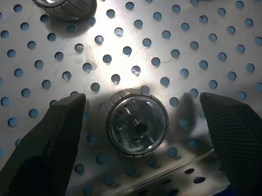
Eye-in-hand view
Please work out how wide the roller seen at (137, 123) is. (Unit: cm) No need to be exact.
Maybe 3cm.
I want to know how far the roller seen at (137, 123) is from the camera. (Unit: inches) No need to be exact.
Roughly 4in from the viewpoint.
